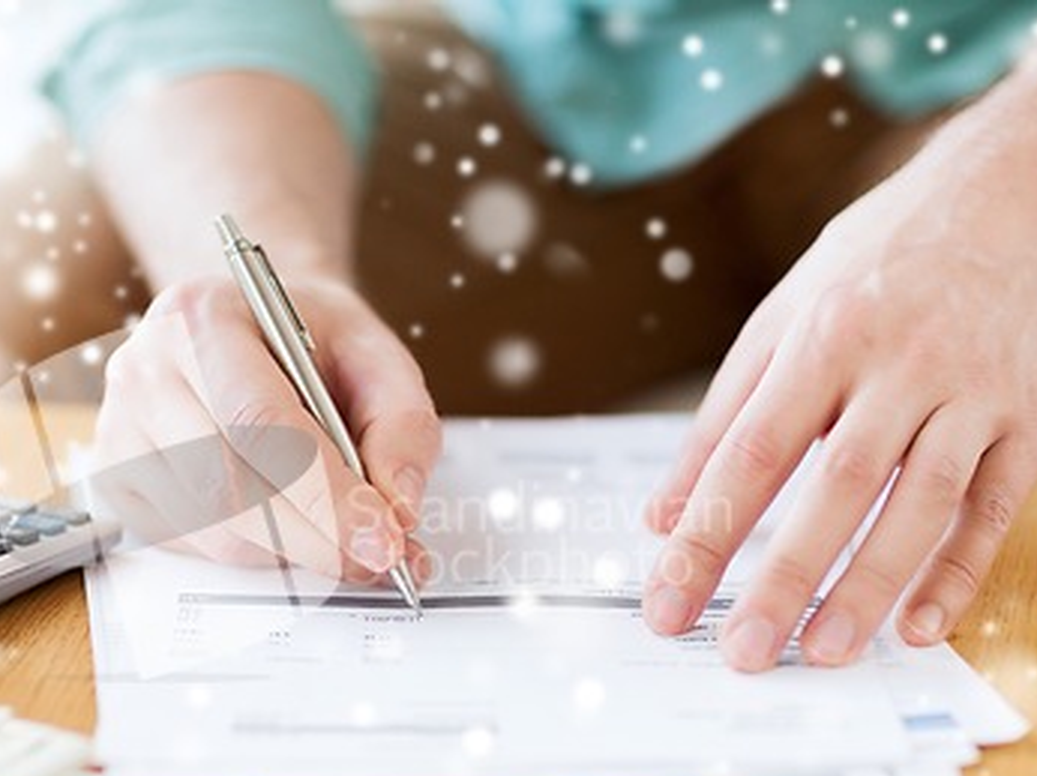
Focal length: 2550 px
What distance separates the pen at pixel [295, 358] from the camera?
71.1 cm

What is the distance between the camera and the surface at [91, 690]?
64.5 cm

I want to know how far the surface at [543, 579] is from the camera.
71.4 cm

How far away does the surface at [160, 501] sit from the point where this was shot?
73.7 cm

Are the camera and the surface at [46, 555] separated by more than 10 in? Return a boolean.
true

